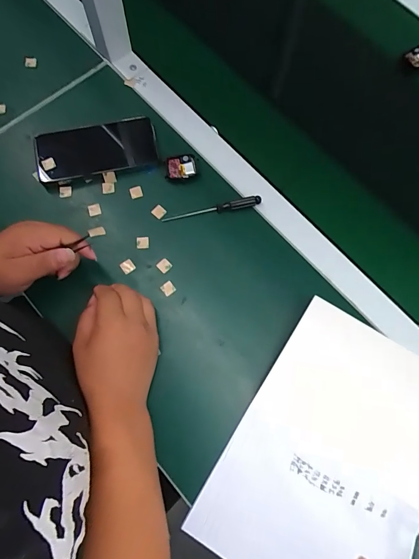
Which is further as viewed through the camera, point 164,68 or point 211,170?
point 164,68

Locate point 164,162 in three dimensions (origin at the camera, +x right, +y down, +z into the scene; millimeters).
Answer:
(-62, -160, 482)

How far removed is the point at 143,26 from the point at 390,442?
693 mm

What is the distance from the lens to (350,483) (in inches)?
15.13

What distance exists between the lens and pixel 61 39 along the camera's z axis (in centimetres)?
56.8

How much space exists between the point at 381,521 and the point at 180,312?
0.31 meters

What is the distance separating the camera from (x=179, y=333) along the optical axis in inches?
16.97

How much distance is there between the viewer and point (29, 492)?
0.716 ft

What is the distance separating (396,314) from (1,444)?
43.7 centimetres

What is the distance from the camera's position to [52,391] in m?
0.32

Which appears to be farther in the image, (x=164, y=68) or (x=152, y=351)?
(x=164, y=68)

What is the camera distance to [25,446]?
9.29 inches

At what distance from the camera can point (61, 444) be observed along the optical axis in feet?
0.88

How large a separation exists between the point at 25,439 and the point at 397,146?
31.06 inches

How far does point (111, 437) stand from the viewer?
33.4 cm

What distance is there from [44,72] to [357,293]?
1.949 ft

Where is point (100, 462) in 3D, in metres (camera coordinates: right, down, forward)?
(-0.100, 0.167, 0.321)

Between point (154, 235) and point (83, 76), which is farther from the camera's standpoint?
point (83, 76)

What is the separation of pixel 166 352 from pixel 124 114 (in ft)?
1.15

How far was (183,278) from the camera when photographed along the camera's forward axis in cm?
45.1

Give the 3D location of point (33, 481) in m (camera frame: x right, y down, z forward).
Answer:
(-0.113, 0.130, 0.226)

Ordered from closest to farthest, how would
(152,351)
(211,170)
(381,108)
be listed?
(152,351) < (211,170) < (381,108)

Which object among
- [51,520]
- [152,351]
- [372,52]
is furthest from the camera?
[372,52]
